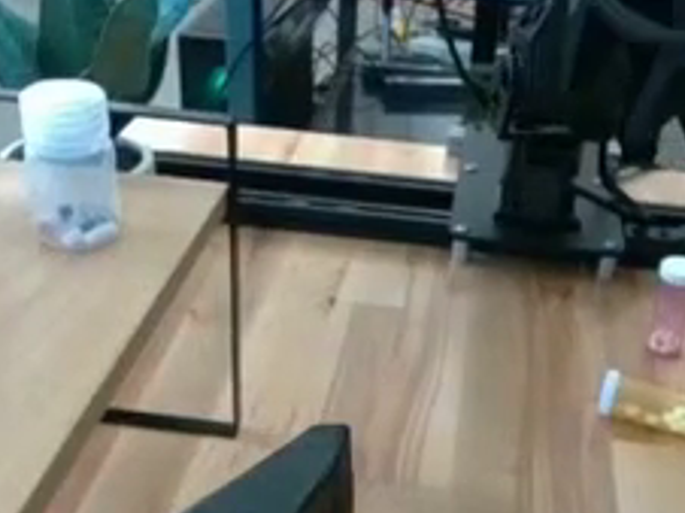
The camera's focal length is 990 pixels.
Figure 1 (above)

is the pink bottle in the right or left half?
right
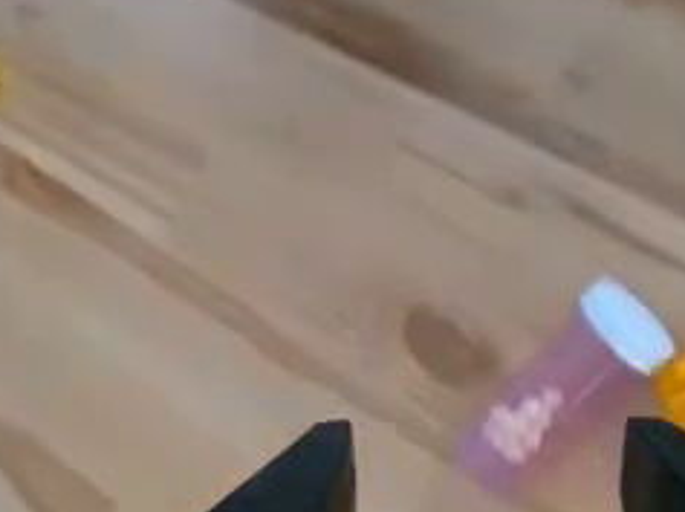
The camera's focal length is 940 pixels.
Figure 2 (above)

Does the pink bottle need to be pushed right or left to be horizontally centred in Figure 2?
left
